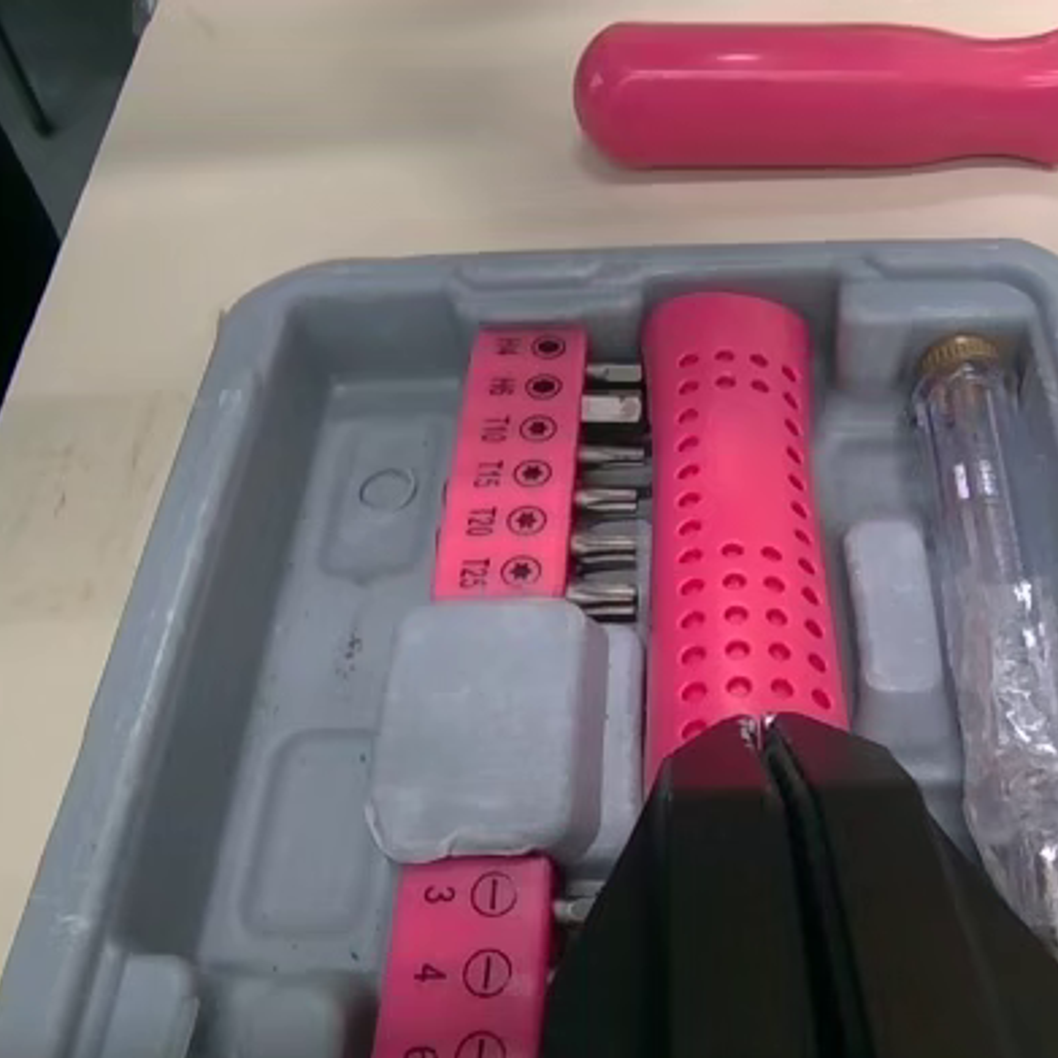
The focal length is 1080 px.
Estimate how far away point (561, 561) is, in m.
0.126
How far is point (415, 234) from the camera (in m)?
0.183
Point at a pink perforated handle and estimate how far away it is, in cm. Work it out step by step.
Position in the image: (734, 515)
Edge pixels: (651, 542), (822, 541)
Size in pixels = √((822 - 651)² + (542 - 541)²) = 171 px
True size ≈ 2.0 cm
Distance = focal length × true size / size in pixels = 1080 × 2.0 / 171 = 12.6 cm
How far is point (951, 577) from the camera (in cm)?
12.6
